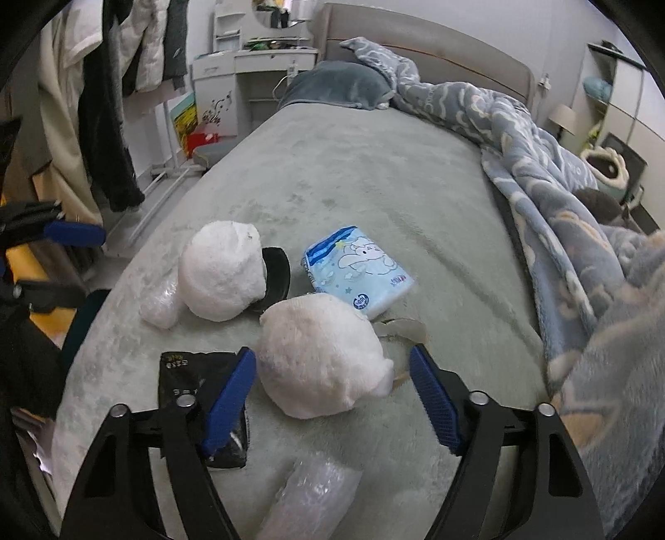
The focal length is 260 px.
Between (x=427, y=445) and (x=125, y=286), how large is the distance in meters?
0.294

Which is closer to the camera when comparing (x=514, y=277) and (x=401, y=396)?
(x=401, y=396)

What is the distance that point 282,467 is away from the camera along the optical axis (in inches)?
4.60

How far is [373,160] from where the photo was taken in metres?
0.404

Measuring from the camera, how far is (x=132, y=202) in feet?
1.692

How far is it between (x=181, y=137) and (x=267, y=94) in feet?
2.147

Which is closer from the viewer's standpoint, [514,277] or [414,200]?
[514,277]

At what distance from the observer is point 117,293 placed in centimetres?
18.8

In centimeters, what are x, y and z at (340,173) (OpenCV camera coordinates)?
(1.3, -15.5, 35.2)

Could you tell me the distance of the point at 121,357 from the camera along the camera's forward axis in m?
0.142

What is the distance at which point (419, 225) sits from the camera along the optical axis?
0.926 ft

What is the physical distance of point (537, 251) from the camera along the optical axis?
24.0cm

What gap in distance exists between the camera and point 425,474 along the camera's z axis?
117mm

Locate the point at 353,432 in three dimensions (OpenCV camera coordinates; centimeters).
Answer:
(1.3, 9.3, 13.6)

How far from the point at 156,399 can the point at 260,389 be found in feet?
0.253

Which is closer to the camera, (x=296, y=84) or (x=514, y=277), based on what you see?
(x=514, y=277)

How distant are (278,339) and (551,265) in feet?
0.976

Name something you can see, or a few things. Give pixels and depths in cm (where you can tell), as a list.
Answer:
- white fluffy ball (320, 362): 10.4 cm
- black packet (187, 374): 12.7 cm
- blue tissue pack (358, 274): 17.5 cm
- teal bin (83, 324)
